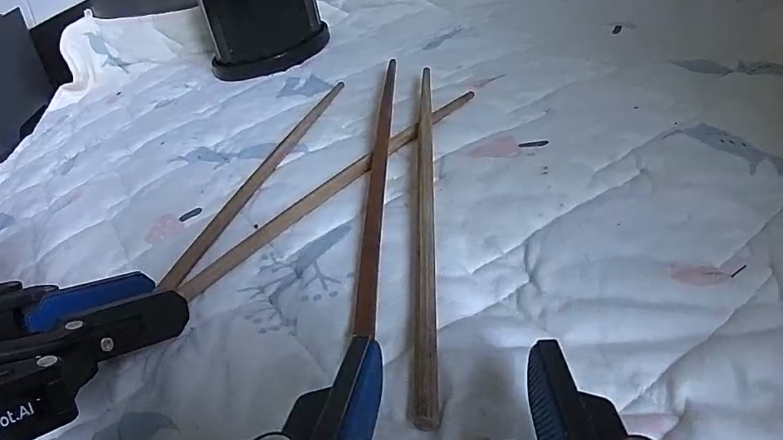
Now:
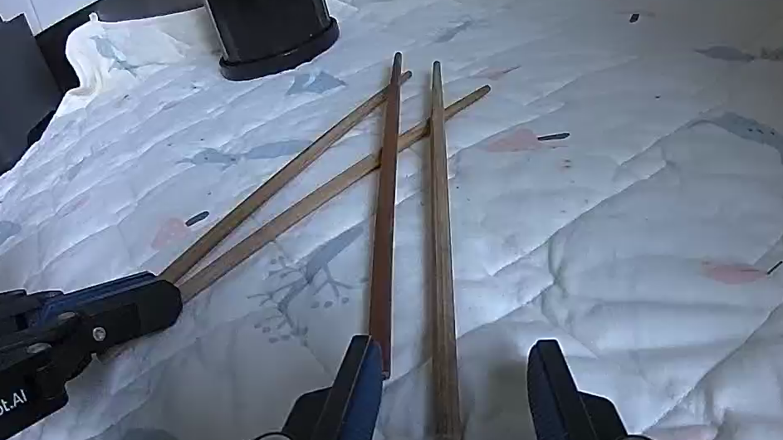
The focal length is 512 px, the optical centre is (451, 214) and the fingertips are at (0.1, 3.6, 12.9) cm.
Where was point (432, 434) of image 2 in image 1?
[412, 417]
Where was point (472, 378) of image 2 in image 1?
[451, 367]
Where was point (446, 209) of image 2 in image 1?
[431, 210]
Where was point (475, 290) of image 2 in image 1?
[455, 287]
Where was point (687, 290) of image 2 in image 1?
[654, 291]
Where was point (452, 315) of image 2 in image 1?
[434, 309]
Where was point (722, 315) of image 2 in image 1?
[686, 314]
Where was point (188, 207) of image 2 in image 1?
[181, 204]
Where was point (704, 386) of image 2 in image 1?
[667, 378]
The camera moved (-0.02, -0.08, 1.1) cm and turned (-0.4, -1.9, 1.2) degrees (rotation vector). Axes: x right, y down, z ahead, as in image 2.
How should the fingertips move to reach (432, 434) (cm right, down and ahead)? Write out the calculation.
In image 1: (412, 417)
Lens distortion: too large to triangulate
Depth by eye ~ 11.5 cm
Right of the camera ~ -0.5 cm
Down from the camera ~ 5.3 cm
From the fingertips = (right, down, depth) - fingertips = (-0.5, 5.3, 11.5) - (0.1, 3.6, 12.9) = (-0.6, 1.7, -1.4) cm
Between the fingers? maybe
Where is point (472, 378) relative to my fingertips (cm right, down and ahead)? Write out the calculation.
In image 1: (451, 367)
Lens distortion: too large to triangulate
Depth by eye ~ 12.6 cm
Right of the camera ~ 0.6 cm
Down from the camera ~ 4.2 cm
From the fingertips = (right, down, depth) - fingertips = (0.6, 4.2, 12.6) - (0.1, 3.6, 12.9) = (0.5, 0.6, -0.3) cm
Between the fingers? yes
